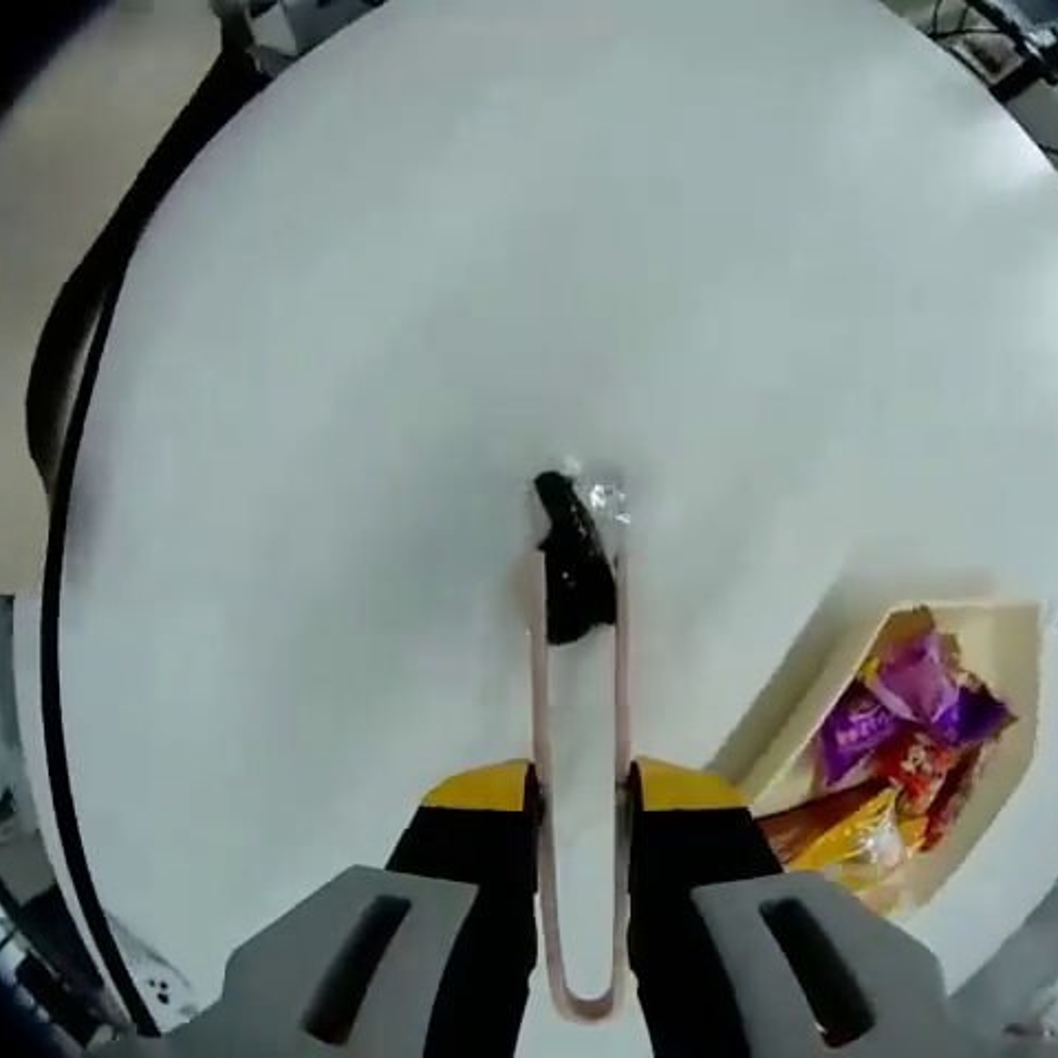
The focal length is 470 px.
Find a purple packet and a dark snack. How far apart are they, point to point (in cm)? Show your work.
Purple packet: pixel (858, 721), depth ≈ 14.4 cm
Dark snack: pixel (580, 578), depth ≈ 13.4 cm
Gap across the image ≈ 11.8 cm
Depth gap = 14.4 - 13.4 = 1.0 cm
Straight-line distance = √(gap across the image² + depth gap²) = √(11.8² + 1.0²) = 11.8 cm
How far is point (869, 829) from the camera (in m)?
0.14
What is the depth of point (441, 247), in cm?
13.6
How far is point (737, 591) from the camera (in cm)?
15.7
